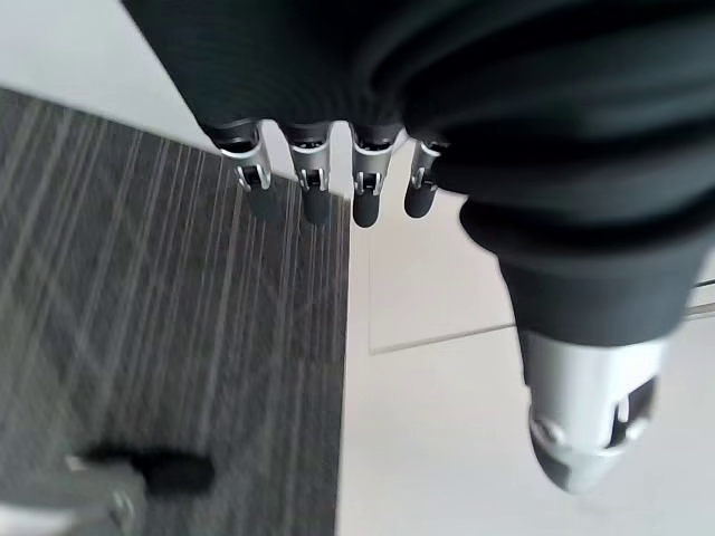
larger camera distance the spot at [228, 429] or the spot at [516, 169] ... The spot at [228, 429]
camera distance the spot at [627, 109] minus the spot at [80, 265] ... -48 cm
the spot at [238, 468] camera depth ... 56 cm
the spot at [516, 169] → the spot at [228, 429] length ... 62 cm
